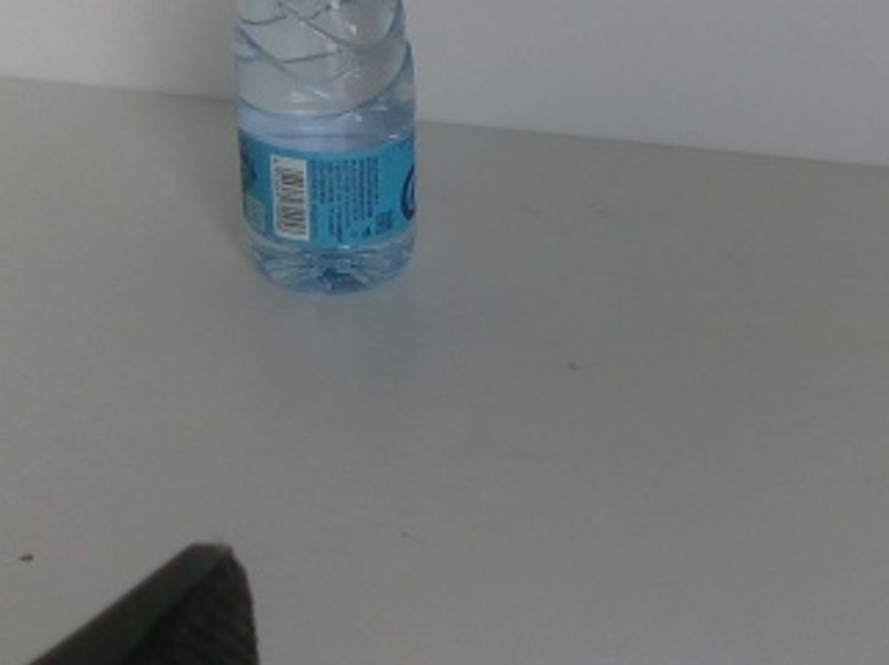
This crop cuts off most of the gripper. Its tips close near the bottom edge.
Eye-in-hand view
Input: How far do the fingertips need to slide left or right to match up with the bottle? No need to be exact.
Output: 10 cm left.
Input: How far forward, along the gripper's axis, is the bottle from the tips of the jaws? No need to be exact.
Output: 35 cm.
